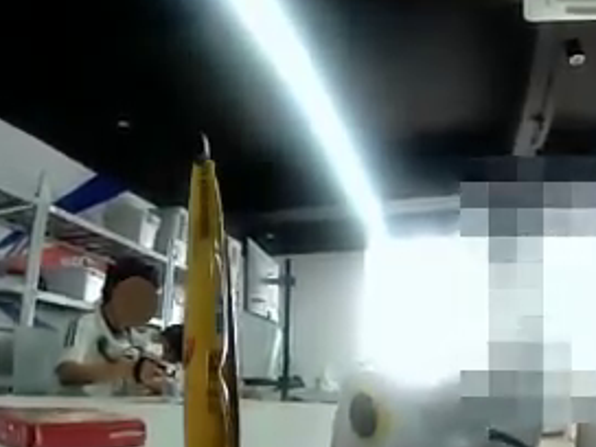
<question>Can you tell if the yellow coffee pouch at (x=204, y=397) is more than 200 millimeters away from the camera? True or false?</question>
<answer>false</answer>
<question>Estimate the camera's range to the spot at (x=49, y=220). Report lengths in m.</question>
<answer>Somewhere near 2.842 meters.</answer>
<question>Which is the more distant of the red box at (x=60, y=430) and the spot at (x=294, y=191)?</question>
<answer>The spot at (x=294, y=191) is further away.</answer>
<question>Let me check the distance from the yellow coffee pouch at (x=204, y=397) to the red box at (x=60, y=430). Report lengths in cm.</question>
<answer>Best guess: 57.6 centimeters.</answer>
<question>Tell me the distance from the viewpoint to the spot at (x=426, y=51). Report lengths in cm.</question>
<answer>277.8 centimeters or so.</answer>
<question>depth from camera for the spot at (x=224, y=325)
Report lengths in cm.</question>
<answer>Looks like 10.9 centimeters.</answer>
